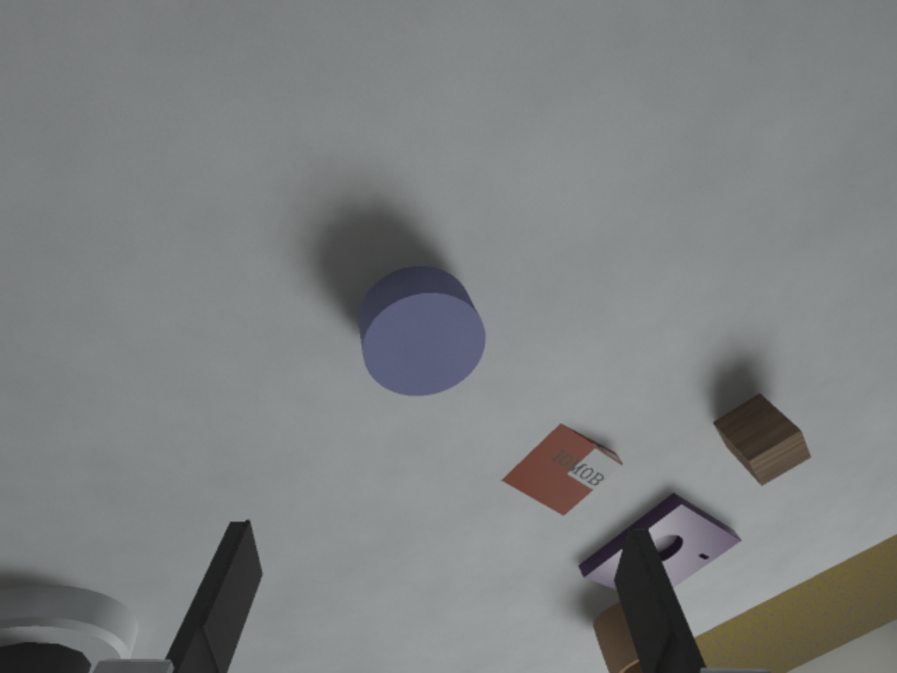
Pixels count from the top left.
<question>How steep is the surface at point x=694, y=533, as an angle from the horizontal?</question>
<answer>0°</answer>
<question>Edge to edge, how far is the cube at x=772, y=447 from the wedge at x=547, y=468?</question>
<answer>6.4 centimeters</answer>
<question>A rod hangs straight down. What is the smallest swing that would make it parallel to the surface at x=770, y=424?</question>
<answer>0°</answer>
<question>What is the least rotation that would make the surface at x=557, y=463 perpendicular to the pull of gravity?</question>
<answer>10°</answer>
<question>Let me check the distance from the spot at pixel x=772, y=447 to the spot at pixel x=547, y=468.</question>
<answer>12.6 centimeters</answer>
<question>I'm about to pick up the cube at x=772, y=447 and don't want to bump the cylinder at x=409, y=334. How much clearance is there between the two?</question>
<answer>18.3 centimeters</answer>
